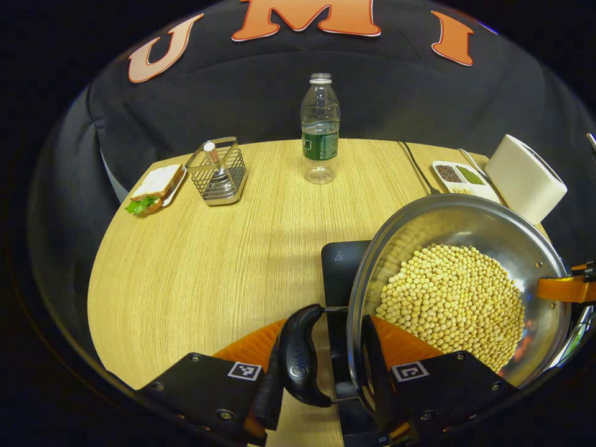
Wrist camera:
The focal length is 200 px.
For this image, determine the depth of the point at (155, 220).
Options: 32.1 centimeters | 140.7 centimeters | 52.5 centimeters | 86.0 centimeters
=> 32.1 centimeters
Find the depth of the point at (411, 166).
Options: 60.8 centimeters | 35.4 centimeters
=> 35.4 centimeters
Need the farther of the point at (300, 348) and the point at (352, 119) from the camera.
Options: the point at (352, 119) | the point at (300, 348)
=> the point at (352, 119)
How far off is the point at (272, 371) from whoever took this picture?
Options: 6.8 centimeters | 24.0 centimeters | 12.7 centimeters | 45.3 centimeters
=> 6.8 centimeters
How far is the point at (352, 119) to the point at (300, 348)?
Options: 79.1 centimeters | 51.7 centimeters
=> 51.7 centimeters
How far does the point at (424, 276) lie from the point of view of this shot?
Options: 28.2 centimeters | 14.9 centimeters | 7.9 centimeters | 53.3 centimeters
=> 14.9 centimeters
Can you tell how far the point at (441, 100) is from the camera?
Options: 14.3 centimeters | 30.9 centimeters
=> 30.9 centimeters
